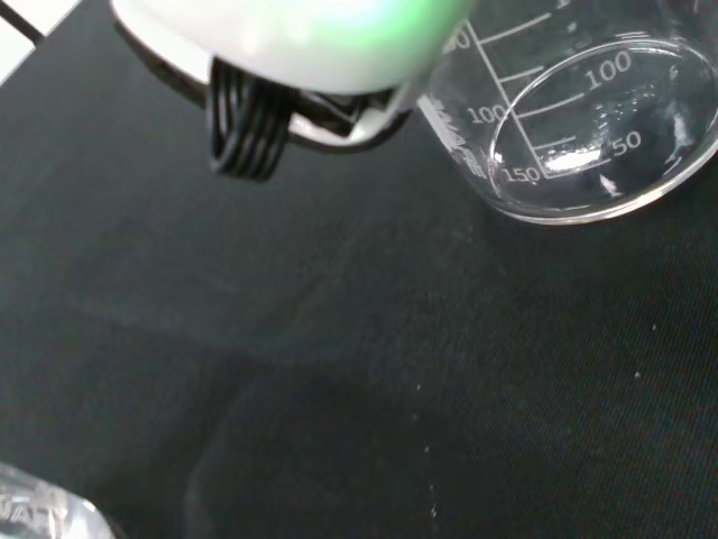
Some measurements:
[INFO] camera proximity the surface at (x=632, y=259) vs the surface at (x=270, y=274): The surface at (x=632, y=259)
[INFO] depth of the surface at (x=647, y=303): 13.4 centimetres
[INFO] depth of the surface at (x=677, y=82): 13.1 centimetres
[INFO] the surface at (x=536, y=396) depth value: 13.5 centimetres
